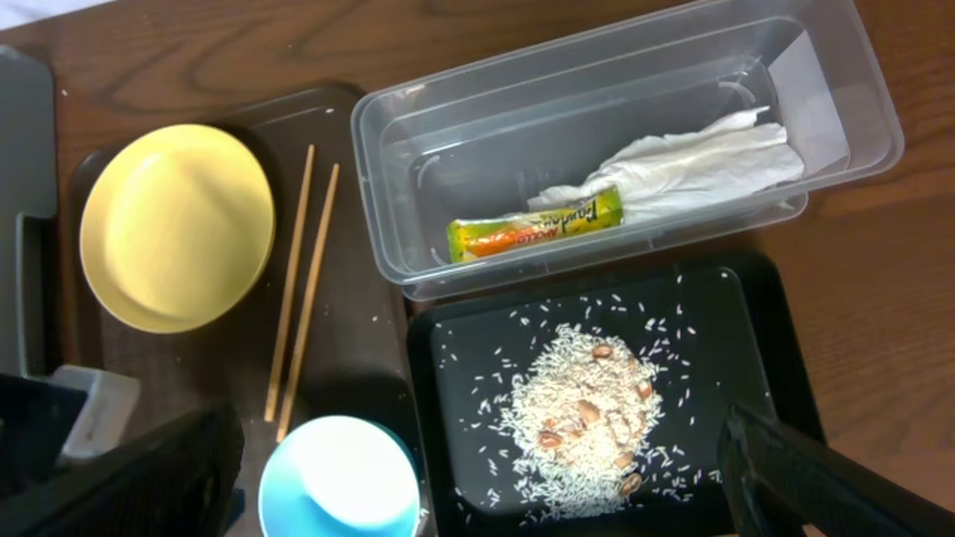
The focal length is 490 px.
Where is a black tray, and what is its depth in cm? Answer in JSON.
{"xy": [740, 352], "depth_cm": 36.1}
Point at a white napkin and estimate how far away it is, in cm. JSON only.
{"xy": [678, 172], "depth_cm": 36.3}
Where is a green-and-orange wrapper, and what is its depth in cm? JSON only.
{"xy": [479, 237], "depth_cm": 37.1}
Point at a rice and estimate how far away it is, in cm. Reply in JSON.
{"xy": [575, 482], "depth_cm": 36.2}
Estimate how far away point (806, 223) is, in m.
0.370
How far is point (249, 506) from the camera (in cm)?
39.8
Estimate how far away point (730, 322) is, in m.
0.365
